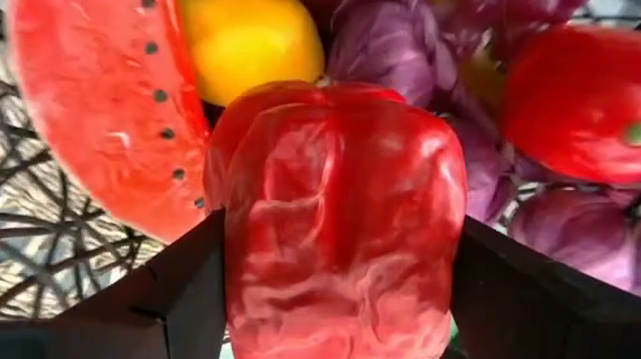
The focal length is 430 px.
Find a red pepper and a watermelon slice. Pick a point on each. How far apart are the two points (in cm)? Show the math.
Red pepper: at (602, 100), depth ≈ 13.6 cm
Watermelon slice: at (89, 74), depth ≈ 15.5 cm
Difference in the image plane ≈ 17.6 cm
Depth difference = 15.5 − 13.6 = 1.9 cm
Straight-line distance = √(difference in the image plane² + depth difference²) = √(17.6² + 1.9²) = 17.7 cm
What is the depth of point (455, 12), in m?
0.170
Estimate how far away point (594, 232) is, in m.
0.151
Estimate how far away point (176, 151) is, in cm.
17.0
